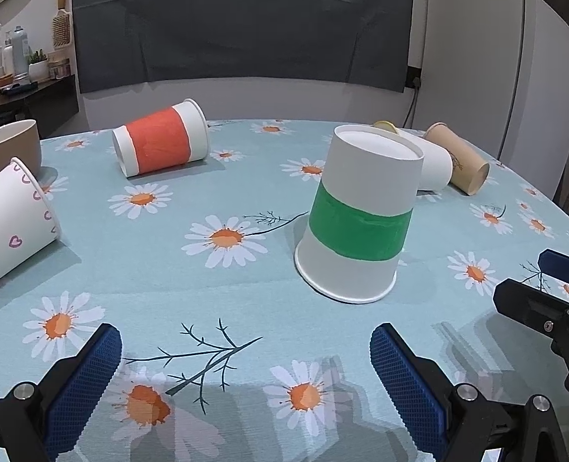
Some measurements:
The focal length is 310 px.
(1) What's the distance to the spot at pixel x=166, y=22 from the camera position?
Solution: 0.739 m
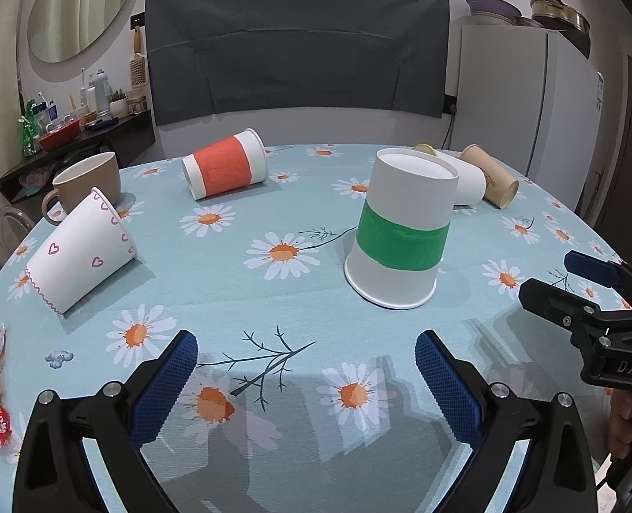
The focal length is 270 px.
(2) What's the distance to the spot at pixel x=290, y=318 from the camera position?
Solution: 0.171 m
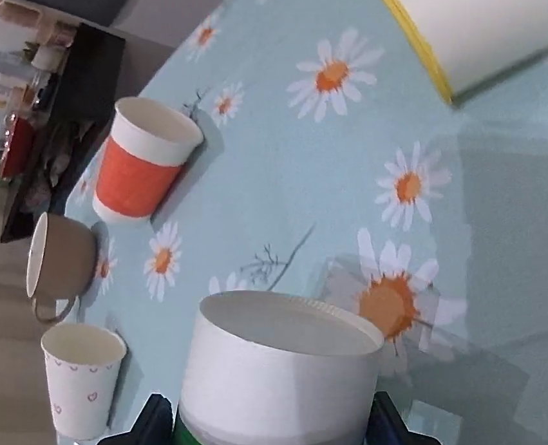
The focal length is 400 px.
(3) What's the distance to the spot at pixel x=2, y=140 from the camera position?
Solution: 0.989 m
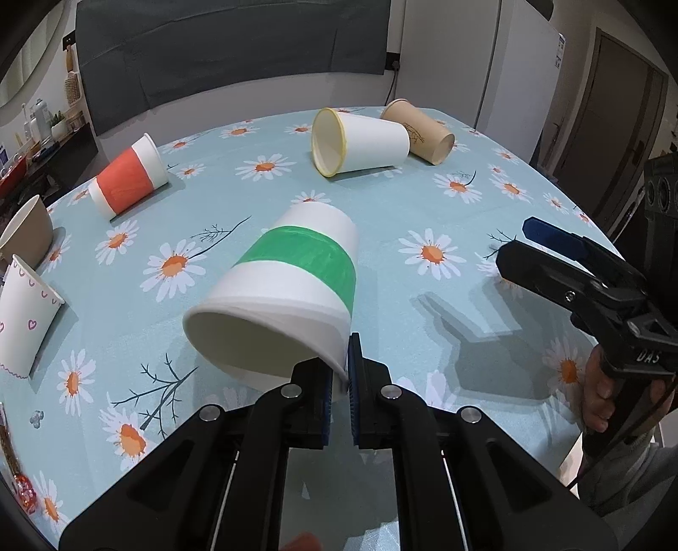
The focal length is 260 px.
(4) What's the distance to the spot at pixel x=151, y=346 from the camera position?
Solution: 0.134 m
